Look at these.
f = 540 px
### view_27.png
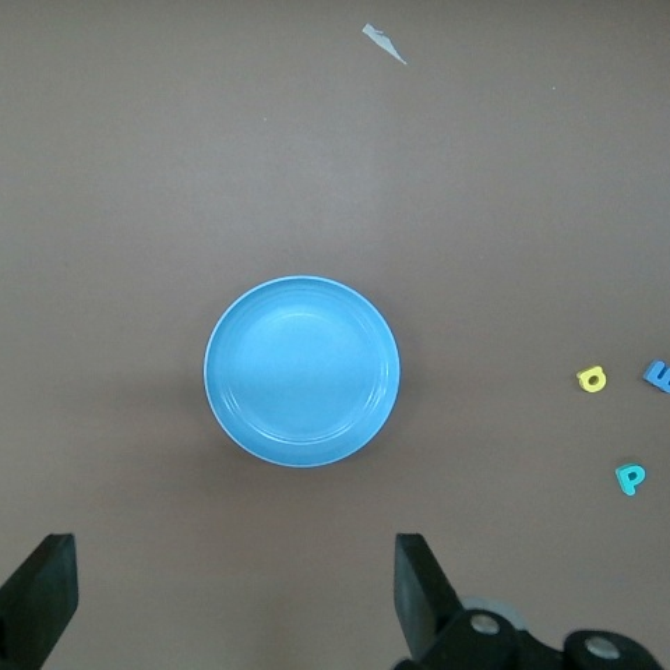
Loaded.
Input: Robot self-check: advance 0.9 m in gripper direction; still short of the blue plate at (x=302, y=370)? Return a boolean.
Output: false
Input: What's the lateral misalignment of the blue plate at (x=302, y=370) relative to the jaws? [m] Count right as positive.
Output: 0.04
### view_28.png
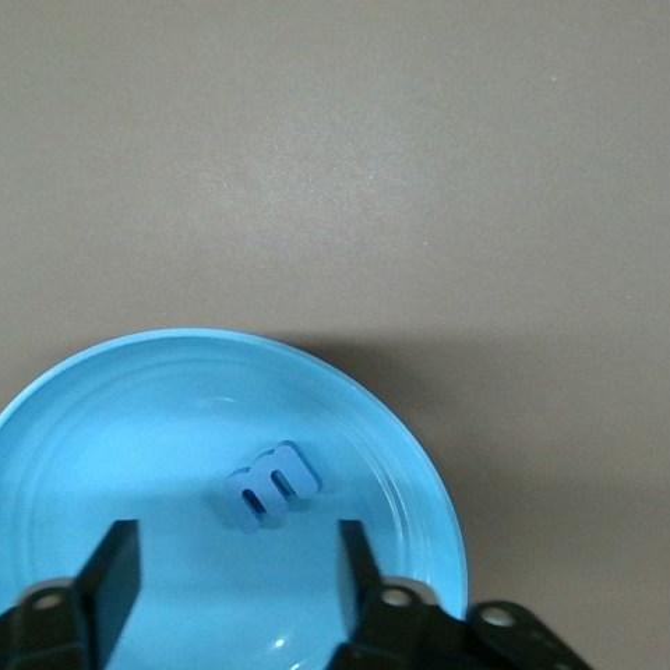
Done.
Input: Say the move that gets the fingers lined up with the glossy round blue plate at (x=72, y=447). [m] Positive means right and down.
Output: (-0.07, -0.02)
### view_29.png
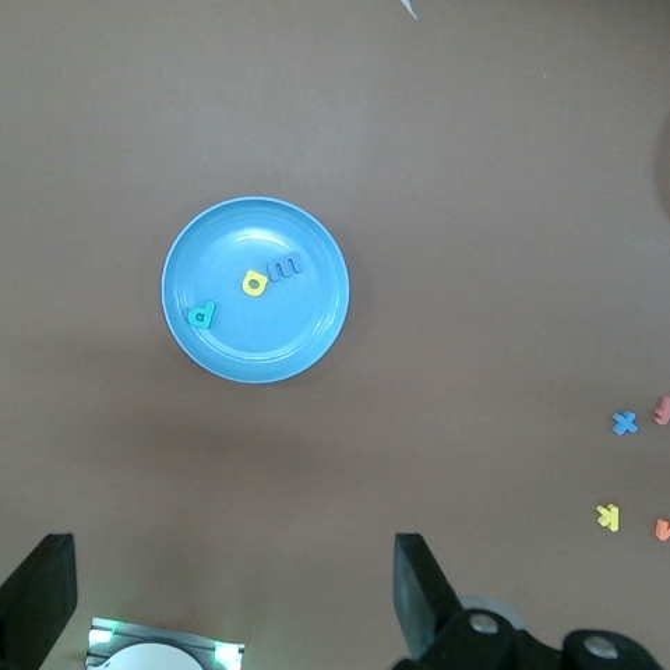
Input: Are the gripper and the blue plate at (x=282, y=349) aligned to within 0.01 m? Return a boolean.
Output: false
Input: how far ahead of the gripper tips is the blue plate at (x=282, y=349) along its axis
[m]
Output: 0.44
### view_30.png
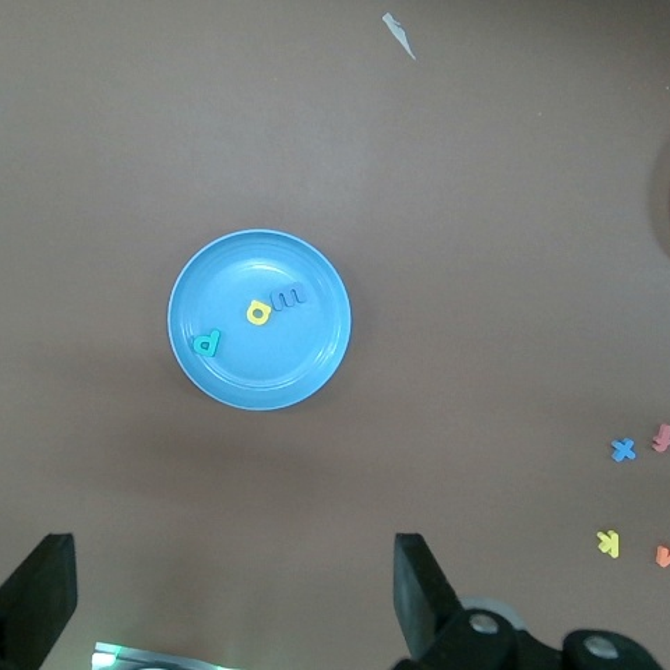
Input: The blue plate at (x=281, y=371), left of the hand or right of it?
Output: right
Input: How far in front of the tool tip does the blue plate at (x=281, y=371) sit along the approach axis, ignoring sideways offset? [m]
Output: 0.45
